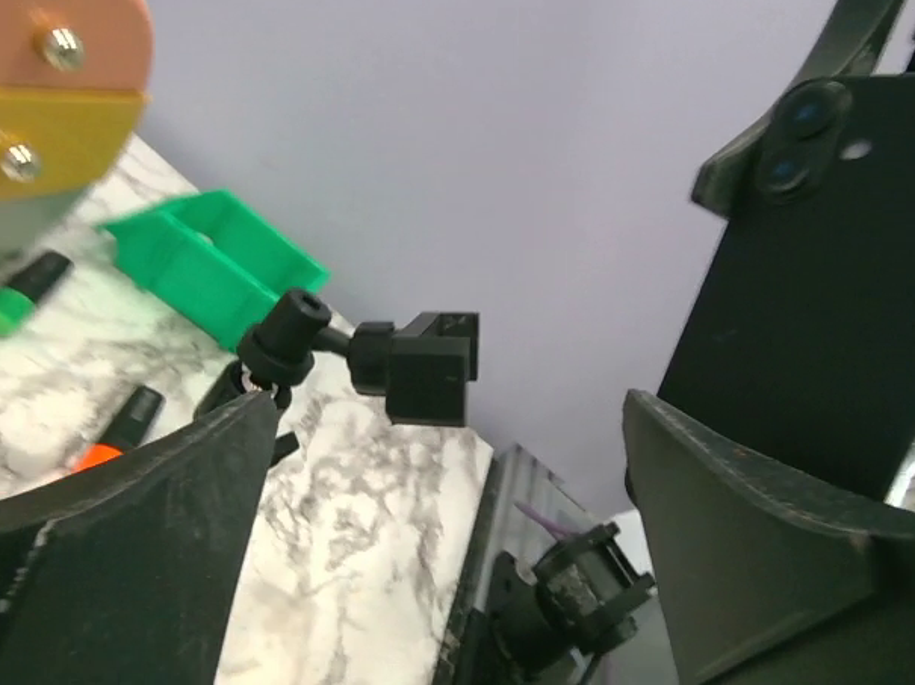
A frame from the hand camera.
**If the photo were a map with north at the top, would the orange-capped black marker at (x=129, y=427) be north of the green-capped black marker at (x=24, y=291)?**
No

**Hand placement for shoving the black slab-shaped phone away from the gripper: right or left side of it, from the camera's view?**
Left

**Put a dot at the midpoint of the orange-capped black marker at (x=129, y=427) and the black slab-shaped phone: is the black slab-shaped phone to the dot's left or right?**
Right

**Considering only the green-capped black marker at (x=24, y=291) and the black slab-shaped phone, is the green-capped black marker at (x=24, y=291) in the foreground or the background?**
The background

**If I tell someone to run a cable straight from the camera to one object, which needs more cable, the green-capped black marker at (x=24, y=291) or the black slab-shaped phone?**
The green-capped black marker

